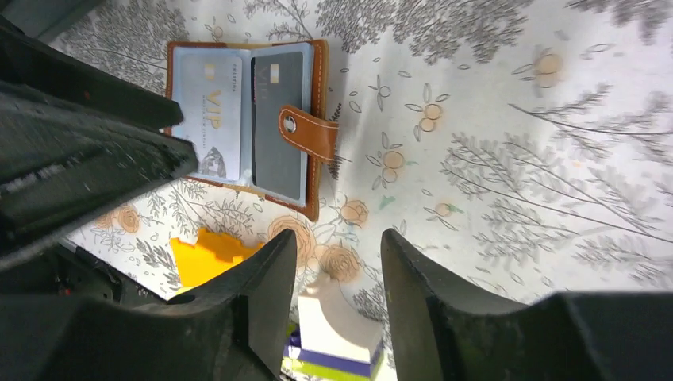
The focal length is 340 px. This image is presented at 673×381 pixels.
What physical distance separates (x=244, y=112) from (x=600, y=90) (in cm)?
20.6

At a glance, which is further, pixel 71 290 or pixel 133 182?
pixel 71 290

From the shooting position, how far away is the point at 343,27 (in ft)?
0.689

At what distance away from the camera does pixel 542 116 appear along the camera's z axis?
17.9 cm

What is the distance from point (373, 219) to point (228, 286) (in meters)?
0.150

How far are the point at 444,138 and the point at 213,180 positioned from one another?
0.553 ft

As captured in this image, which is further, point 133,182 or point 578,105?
point 578,105

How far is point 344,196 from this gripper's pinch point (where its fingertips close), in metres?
0.083

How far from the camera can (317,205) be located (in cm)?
20.8

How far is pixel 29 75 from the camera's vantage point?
0.546 feet

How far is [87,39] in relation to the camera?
297 millimetres

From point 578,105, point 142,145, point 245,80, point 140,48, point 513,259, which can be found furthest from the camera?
point 140,48

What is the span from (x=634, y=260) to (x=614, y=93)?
8.6 cm

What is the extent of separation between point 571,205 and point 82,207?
0.230m

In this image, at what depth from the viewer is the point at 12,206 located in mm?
123

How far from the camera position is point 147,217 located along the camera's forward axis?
31.0 cm

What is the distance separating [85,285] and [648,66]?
1.568 feet

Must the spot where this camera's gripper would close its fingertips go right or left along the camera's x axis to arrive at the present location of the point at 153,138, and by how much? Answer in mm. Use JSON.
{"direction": "left", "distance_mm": 74}

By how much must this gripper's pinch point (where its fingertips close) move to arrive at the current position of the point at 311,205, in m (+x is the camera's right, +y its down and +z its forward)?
(-0.016, -0.011, 0.058)

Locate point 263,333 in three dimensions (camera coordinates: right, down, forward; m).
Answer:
(-0.019, 0.035, 0.085)

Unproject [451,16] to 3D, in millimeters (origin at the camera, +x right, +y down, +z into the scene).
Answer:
(61, -97, 186)

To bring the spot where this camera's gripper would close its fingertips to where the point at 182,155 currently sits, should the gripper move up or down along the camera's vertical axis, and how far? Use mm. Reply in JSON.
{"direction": "up", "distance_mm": 35}

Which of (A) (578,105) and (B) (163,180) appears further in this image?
(A) (578,105)

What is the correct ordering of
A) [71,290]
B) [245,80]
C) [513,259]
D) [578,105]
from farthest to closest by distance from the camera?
1. [71,290]
2. [245,80]
3. [513,259]
4. [578,105]

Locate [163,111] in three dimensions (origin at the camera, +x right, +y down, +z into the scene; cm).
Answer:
(-10.4, -4.9, 20.2)

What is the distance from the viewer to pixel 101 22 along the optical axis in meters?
0.287

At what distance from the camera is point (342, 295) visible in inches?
9.58
